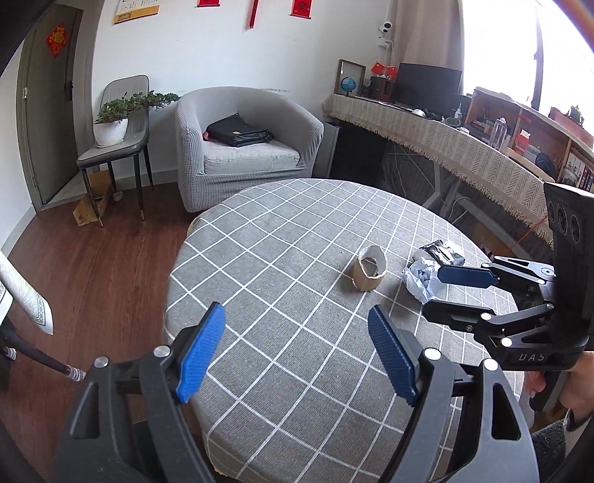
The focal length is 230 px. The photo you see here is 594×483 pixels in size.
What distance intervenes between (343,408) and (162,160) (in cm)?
165.4

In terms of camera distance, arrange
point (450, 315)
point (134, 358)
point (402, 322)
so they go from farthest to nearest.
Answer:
1. point (134, 358)
2. point (402, 322)
3. point (450, 315)

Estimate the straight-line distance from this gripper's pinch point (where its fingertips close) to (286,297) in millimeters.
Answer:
74

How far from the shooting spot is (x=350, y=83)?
132.5 centimetres

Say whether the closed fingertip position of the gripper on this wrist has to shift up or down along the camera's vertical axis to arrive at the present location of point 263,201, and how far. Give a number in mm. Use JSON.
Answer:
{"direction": "up", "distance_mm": 99}

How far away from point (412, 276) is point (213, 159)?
0.924 m

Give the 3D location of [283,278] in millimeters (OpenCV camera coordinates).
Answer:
(-12, 31, 221)

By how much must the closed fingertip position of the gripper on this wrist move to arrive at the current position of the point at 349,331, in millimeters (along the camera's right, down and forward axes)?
(47, 38, 52)

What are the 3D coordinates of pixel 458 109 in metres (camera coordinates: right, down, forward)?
(0.882, -0.735, 0.826)

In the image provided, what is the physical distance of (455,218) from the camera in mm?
1011

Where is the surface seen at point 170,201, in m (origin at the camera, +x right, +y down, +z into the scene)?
(-0.776, -0.279, 1.249)

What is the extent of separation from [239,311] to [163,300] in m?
0.718

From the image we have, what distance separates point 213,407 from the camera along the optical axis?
0.385 ft

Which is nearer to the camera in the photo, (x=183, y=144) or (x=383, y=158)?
(x=183, y=144)

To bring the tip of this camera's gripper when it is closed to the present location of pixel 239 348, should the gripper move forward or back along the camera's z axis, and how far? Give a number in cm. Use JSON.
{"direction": "forward", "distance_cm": 2.7}

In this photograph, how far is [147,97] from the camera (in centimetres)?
87.1

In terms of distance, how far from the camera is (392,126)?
3.284 feet

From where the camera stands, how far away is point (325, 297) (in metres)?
0.209

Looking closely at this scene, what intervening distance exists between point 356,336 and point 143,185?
1.721m

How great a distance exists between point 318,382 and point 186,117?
99.4 cm

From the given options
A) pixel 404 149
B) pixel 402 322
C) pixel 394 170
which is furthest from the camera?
pixel 394 170

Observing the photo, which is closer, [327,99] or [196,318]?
[196,318]

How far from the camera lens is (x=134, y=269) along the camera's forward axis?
0.813 metres

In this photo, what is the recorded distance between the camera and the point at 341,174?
63.55 inches

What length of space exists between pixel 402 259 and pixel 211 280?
0.748 ft

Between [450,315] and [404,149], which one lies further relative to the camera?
[404,149]

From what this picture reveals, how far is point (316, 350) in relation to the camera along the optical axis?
16.5 centimetres
